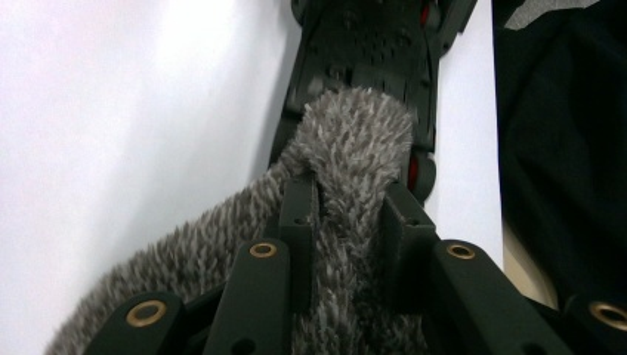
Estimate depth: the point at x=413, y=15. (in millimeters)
approximately 162 mm
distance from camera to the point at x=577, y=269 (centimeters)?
approximately 24.3 cm
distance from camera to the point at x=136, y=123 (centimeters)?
approximately 16.1 cm
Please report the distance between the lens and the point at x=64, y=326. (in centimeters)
approximately 13.5 cm
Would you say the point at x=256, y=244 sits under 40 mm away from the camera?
no
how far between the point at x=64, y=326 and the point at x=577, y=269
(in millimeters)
approximately 327 mm
